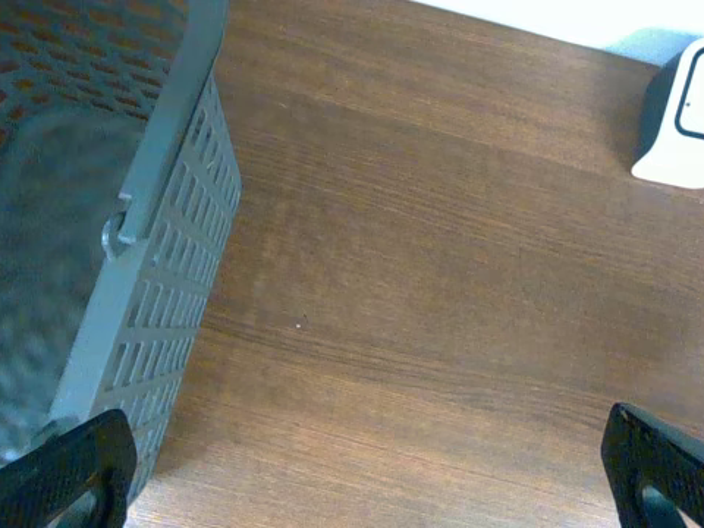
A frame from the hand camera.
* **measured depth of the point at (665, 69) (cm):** 48.2
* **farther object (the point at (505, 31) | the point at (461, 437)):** point at (505, 31)
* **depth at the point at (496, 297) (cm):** 49.3
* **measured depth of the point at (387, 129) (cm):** 52.4
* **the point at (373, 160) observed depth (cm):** 51.7
